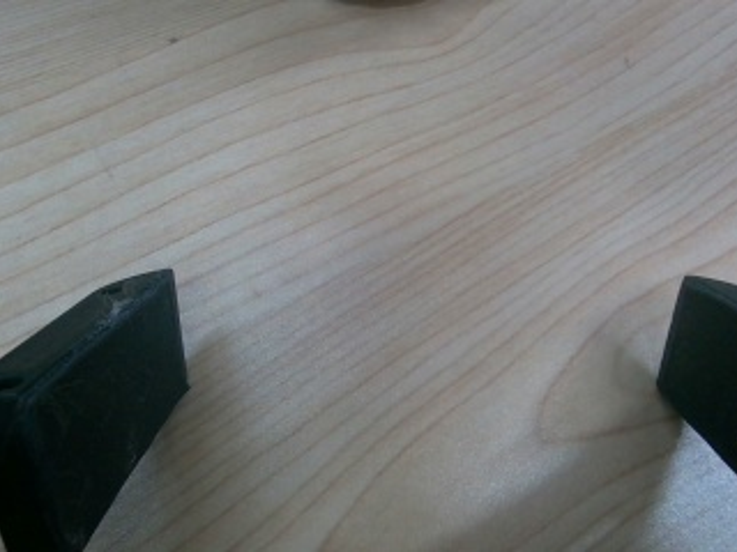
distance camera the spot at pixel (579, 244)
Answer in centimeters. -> About 10.9 cm
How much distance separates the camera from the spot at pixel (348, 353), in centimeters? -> About 9.9 cm
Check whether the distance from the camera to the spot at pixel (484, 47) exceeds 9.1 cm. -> Yes
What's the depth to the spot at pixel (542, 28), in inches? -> About 5.4 in
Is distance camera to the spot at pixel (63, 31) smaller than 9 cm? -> No
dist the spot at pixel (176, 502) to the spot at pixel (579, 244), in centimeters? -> About 9.5 cm
